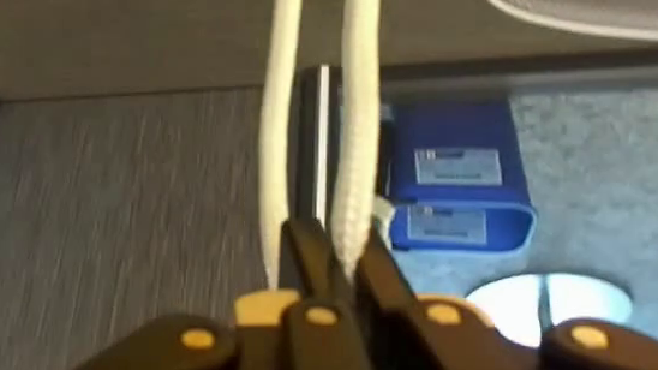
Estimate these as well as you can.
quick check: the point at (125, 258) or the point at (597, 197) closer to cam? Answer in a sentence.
The point at (125, 258) is nearer the lens.
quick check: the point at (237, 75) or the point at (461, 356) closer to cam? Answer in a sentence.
The point at (461, 356) is nearer the lens.
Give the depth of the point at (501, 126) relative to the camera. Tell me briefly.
8.0 feet from the camera.
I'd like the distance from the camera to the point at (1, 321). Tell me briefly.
Approximately 7.5 feet.
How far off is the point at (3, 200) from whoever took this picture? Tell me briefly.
About 8.2 feet.
